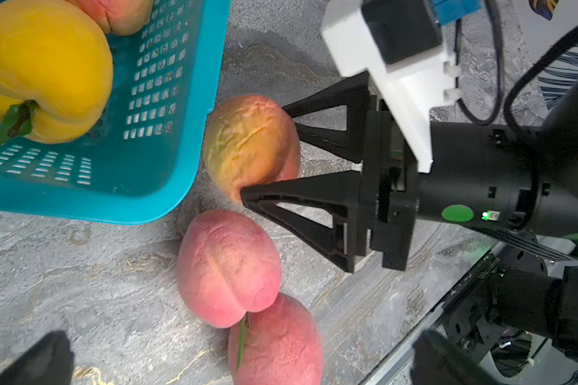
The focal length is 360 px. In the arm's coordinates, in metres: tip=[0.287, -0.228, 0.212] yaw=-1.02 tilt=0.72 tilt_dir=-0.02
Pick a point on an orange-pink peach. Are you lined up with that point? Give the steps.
Orange-pink peach: pixel (249, 141)
Spot straight below the gripper: (132, 252)
Gap right in the picture ≈ 0.058 m
Gap up in the picture ≈ 0.072 m
Picture right, in the arm's axes = (cos(yaw), sin(yaw)) = (cos(-1.02), sin(-1.02)) = (0.523, -0.852)
Picture up, in the arm's axes = (-sin(yaw), cos(yaw)) = (0.852, 0.523)
Move = gap right · picture right + gap up · picture up = 0.058 · (0.523, -0.852) + 0.072 · (0.852, 0.523) = (0.092, -0.012) m
Target = tip + move = (0.287, -0.228) + (0.092, -0.012) = (0.379, -0.240) m
Length of the move = √(0.092² + (-0.012)²) = 0.093 m
Lined up (within 0.02 m)? 0.093 ≥ 0.02, so no
